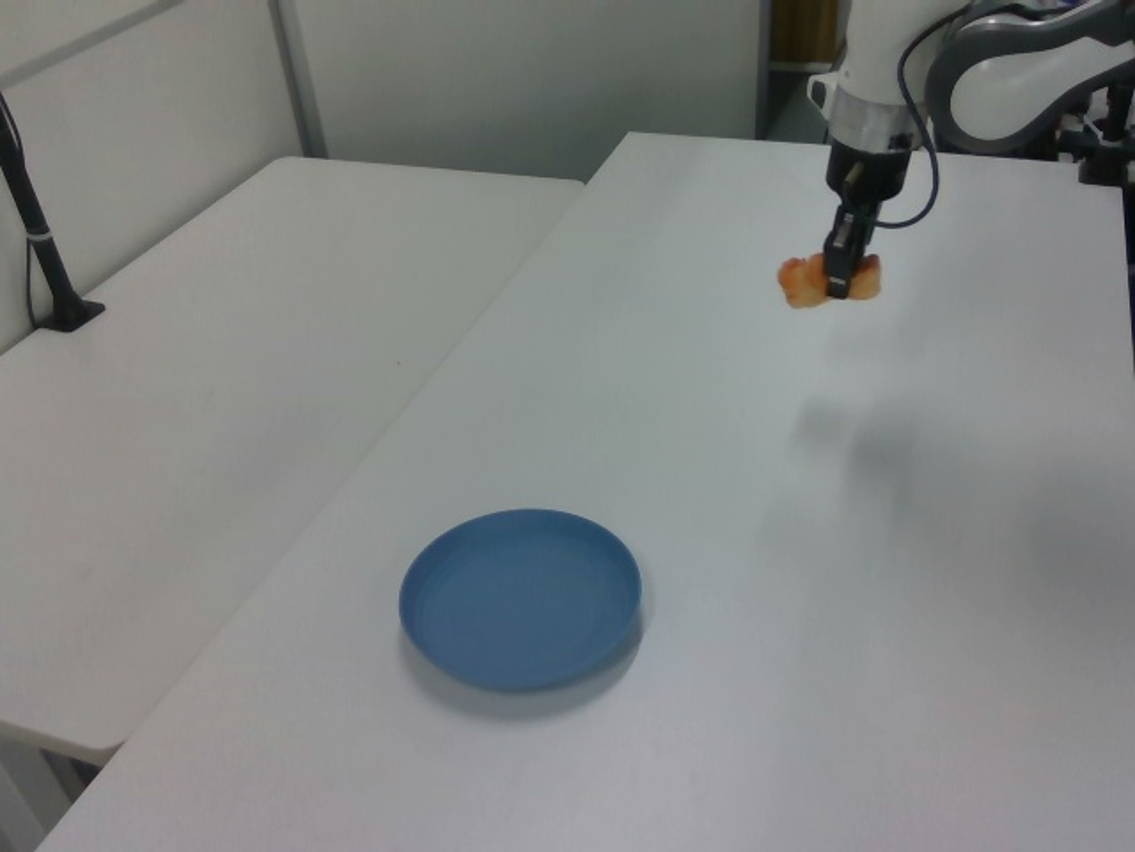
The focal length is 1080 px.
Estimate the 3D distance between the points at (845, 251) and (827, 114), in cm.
13.0
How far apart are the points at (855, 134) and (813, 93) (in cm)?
9.2
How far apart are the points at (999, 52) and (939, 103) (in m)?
0.058
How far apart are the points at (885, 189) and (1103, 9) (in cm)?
26.0
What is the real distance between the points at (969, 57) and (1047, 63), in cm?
5.7
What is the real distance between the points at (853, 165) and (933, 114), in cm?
13.8
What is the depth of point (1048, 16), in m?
0.896
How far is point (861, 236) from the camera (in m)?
1.082
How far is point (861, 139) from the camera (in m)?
0.994
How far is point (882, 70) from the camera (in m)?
0.947
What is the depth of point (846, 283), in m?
1.130
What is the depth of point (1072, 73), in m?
0.827
